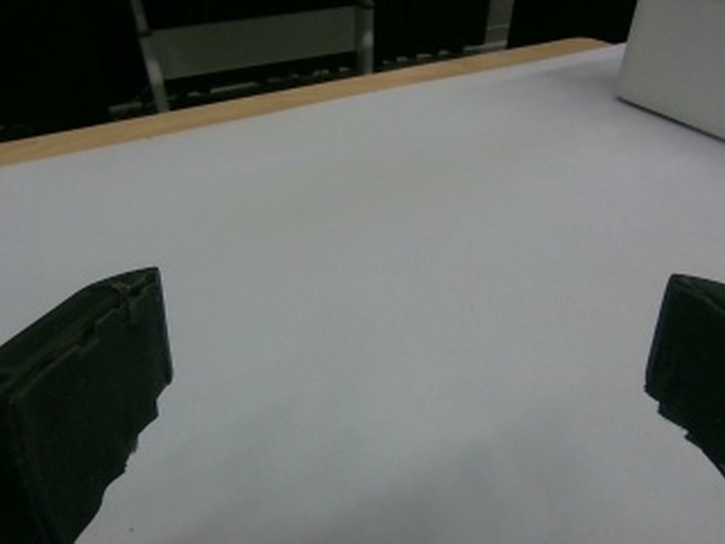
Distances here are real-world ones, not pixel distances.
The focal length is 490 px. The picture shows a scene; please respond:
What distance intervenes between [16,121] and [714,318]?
79.87 inches

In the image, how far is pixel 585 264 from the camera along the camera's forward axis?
259 mm

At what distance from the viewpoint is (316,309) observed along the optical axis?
0.231 metres

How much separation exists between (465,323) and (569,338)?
1.81 inches

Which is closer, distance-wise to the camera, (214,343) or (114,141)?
(214,343)

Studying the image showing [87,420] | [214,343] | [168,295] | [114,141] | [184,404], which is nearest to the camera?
[87,420]

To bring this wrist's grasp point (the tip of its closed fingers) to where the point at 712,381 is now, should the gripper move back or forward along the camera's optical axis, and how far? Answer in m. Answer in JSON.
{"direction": "back", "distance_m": 0.037}

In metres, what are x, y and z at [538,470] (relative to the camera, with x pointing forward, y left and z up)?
(0.171, -0.061, -0.069)

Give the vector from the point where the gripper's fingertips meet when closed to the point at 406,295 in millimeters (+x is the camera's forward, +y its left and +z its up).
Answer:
(125, -12, -4)

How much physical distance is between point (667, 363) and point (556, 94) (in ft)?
1.407

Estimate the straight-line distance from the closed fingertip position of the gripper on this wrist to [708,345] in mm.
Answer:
58

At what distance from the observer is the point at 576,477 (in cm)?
16.8

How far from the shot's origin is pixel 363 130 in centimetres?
38.7

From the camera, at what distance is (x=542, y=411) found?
0.620ft

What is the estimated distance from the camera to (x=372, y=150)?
1.177 ft

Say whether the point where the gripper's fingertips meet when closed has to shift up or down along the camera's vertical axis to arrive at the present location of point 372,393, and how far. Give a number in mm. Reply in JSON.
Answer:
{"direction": "down", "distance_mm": 40}

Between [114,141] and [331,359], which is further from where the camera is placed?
[114,141]

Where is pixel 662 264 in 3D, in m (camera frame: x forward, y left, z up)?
(0.260, -0.159, 0.004)

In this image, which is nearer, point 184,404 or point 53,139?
point 184,404

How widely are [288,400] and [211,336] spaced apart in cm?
5.1

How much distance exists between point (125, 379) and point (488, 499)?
0.130m

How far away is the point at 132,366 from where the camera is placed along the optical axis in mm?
78

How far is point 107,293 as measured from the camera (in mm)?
77

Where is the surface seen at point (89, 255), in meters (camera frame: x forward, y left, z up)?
(0.262, 0.146, 0.009)

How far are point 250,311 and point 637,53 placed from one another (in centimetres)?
38.8

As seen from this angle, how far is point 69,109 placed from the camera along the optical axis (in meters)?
1.536

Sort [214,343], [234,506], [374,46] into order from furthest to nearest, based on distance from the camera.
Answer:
1. [374,46]
2. [214,343]
3. [234,506]
